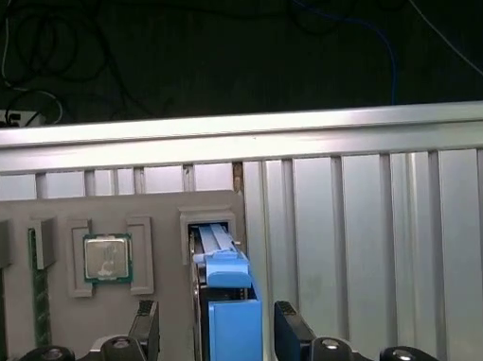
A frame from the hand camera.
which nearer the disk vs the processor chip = the disk
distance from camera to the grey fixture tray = 12 inches
